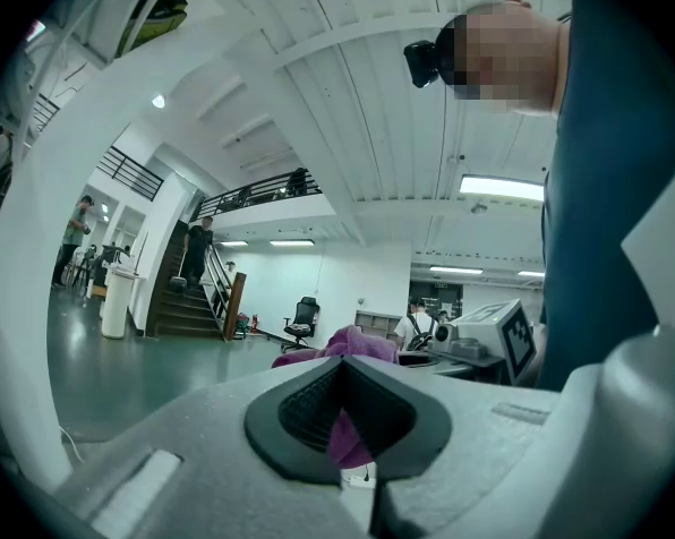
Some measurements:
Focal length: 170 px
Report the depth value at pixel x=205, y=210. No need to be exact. 484 centimetres or so.
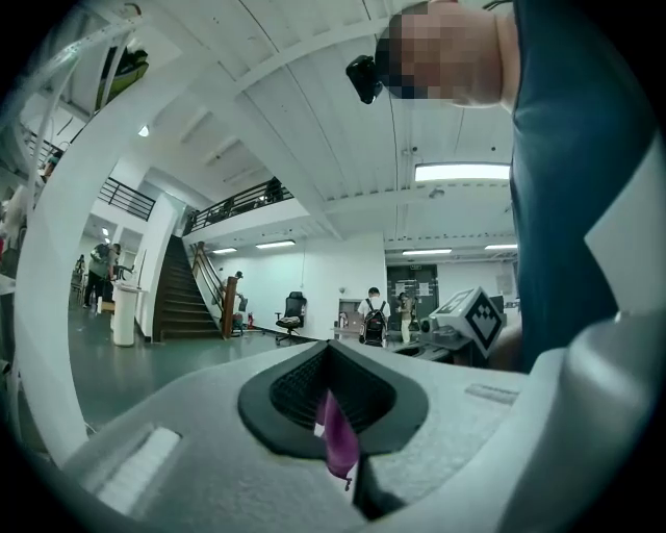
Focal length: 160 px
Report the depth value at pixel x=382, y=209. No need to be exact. 267 centimetres or so.
